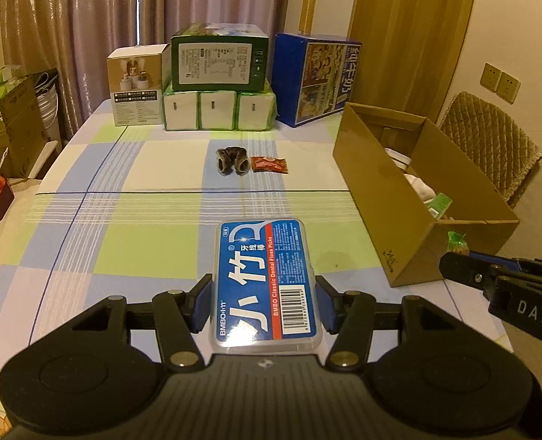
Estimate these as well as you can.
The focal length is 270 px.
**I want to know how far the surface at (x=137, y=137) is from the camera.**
About 55.4 centimeters from the camera.

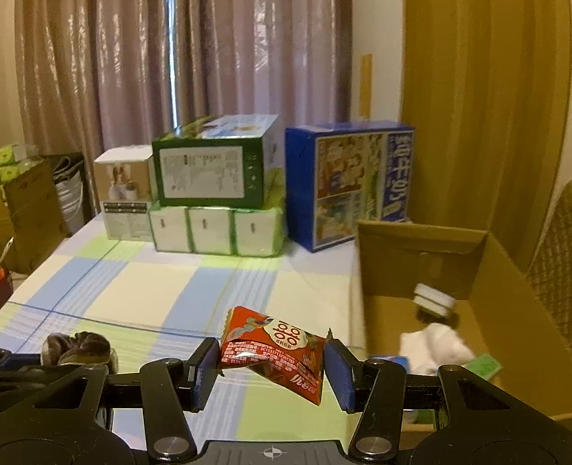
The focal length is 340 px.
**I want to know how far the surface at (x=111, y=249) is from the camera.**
About 67.0 centimeters from the camera.

